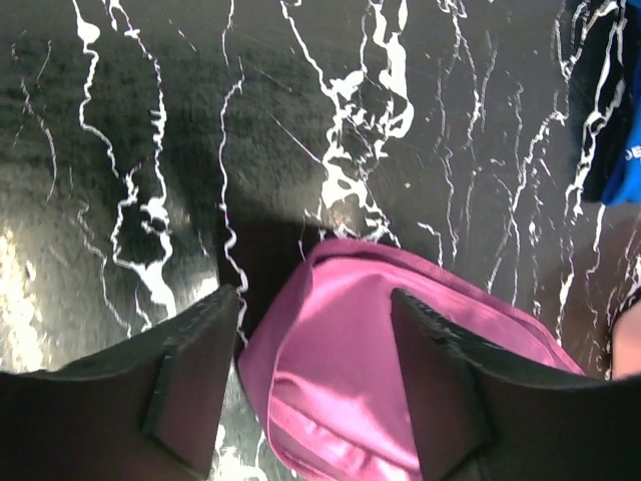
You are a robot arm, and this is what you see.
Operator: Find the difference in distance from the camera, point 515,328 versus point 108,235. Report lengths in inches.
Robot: The front-to-back separation from point 108,235 back to point 515,328 is 5.1 inches.
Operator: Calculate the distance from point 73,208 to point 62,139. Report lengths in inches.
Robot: The segment joining point 73,208 and point 62,139 has a length of 1.0 inches.
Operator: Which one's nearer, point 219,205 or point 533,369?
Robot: When point 219,205 and point 533,369 are compared by distance to the camera, the closer is point 533,369.
